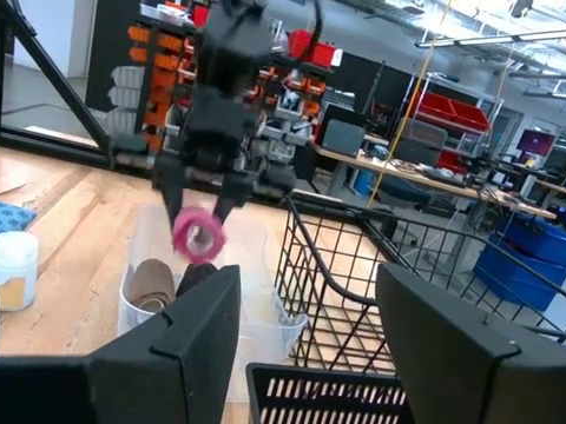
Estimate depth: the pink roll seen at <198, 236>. 13.9 in
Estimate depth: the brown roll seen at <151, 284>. 13.1 in
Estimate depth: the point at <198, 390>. 2.6 in
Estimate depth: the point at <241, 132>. 13.3 in
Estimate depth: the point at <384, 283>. 3.9 in
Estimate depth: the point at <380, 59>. 184.3 in
